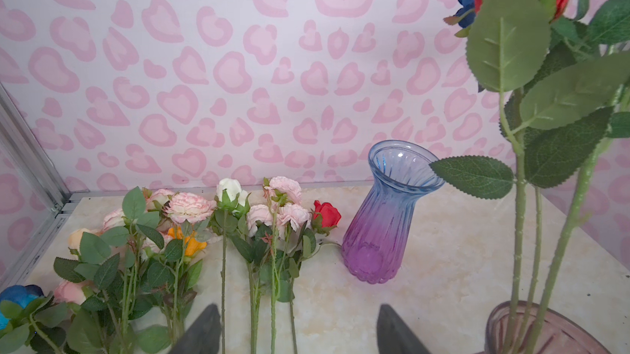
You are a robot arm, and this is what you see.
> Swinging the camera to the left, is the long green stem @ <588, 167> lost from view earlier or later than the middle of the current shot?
Earlier
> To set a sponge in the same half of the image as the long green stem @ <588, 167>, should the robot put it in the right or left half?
Right
